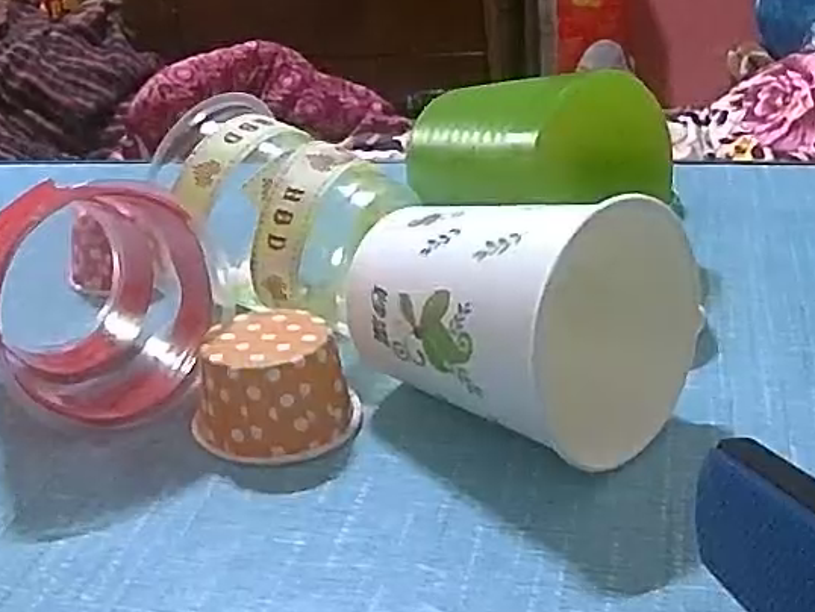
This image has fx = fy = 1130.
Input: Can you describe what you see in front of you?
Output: Several cups, including a green one, a white one with a leaf print, clear ones with decorative bands and a small orange polka-dot one, sit on a blue surface with patterned fabrics behind.
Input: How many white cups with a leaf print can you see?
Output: One
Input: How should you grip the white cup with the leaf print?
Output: Gently, so it isn't crushed
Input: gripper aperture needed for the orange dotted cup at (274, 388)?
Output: around 0.043 metres
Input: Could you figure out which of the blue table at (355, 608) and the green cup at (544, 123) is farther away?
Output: the green cup
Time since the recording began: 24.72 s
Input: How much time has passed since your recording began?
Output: 24.72 s
